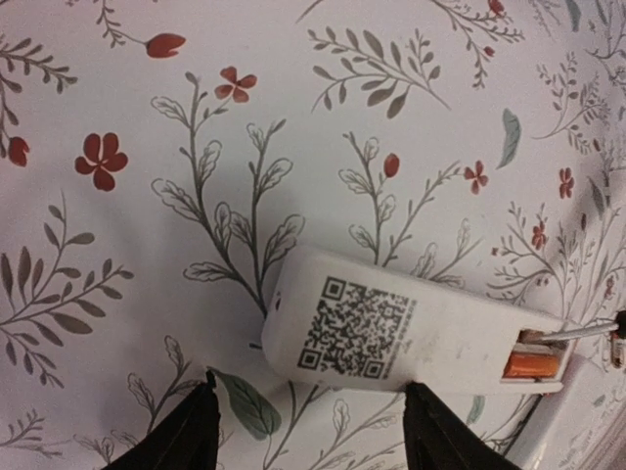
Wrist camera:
1. Is the white casing located at (455,345) leftward or rightward of the gripper?
right
2. How deep is the white casing located at (455,345) relative to the fingertips, in the gripper's pointing direction (centimeters)?
0.8
